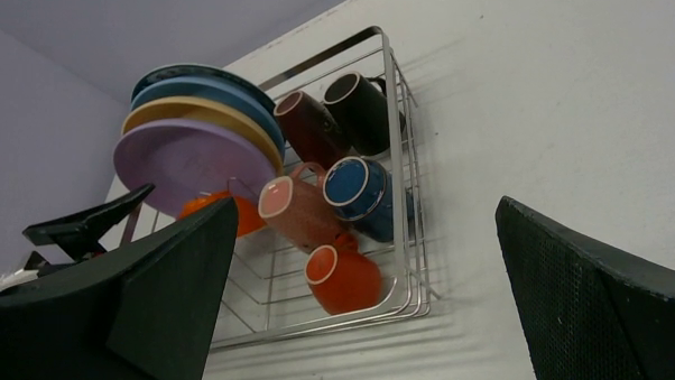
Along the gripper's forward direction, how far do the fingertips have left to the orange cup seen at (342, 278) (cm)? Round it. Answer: 7 cm more.
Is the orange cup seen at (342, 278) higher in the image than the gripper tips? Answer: No.
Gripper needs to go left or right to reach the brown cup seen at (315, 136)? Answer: Easy: left.
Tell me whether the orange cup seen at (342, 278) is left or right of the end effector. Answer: Going by the photo, left.
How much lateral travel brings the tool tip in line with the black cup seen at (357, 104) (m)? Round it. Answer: 0.01 m to the left, roughly.
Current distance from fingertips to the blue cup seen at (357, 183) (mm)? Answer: roughly 246 mm
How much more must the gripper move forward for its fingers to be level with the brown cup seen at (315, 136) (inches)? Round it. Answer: 10 in.
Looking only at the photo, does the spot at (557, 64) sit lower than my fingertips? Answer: No.
